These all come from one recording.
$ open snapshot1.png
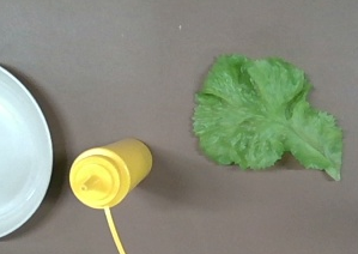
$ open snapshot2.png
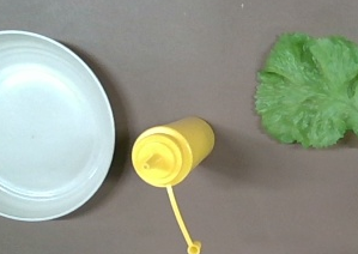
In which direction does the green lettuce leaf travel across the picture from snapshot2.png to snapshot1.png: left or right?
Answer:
left
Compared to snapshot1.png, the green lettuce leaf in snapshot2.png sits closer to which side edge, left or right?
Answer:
right
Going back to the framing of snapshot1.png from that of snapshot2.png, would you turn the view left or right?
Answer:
right
